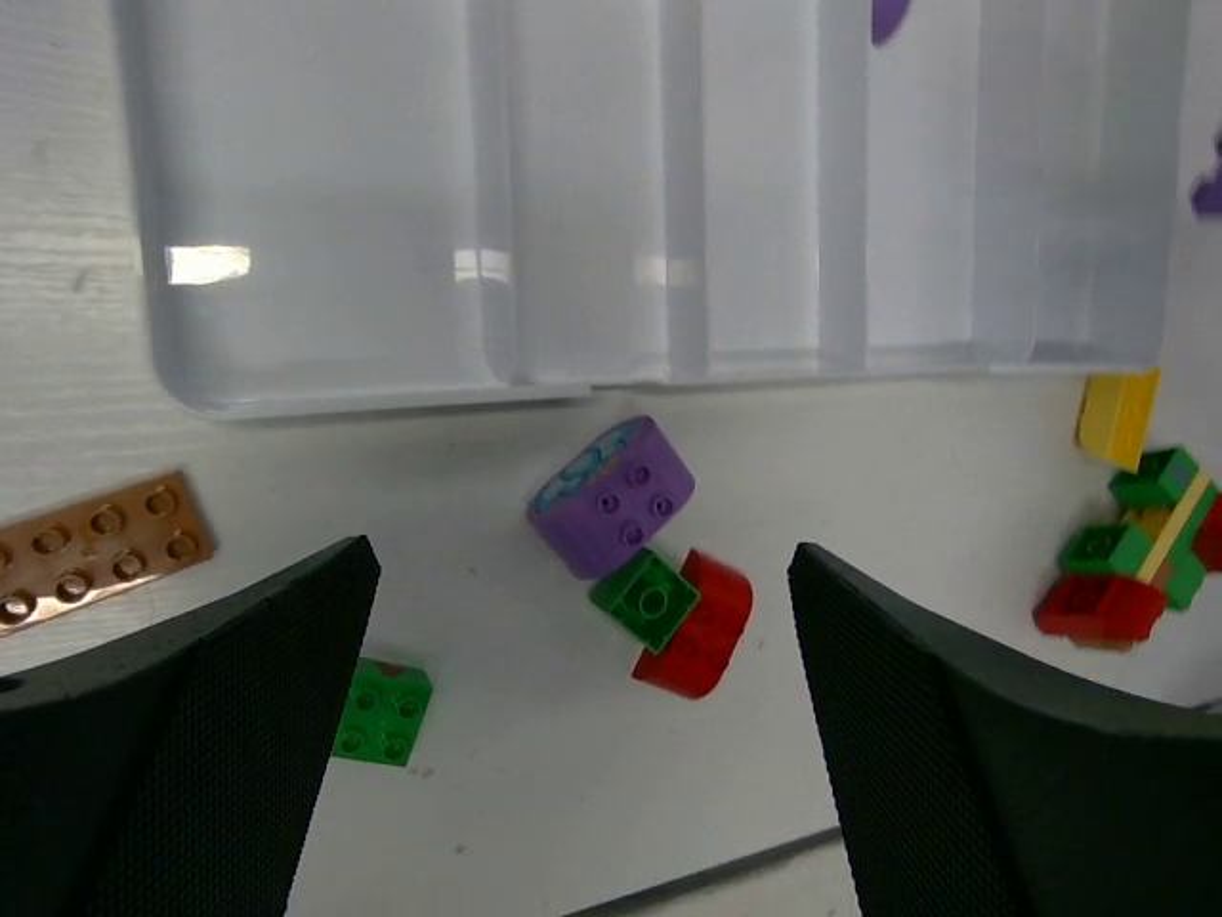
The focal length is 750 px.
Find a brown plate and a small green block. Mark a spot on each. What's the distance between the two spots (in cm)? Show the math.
Brown plate: pixel (96, 551), depth ≈ 23.6 cm
Small green block: pixel (382, 713), depth ≈ 26.7 cm
Offset in the image plane ≈ 10.3 cm
Depth offset = 26.7 − 23.6 = 3.1 cm
Distance = √(offset in the image plane² + depth offset²) = √(10.3² + 3.1²) = 10.8 cm
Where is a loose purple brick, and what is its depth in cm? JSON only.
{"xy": [615, 501], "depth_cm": 27.4}
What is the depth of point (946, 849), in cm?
8.0
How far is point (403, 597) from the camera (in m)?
0.28
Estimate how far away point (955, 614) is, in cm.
41.2
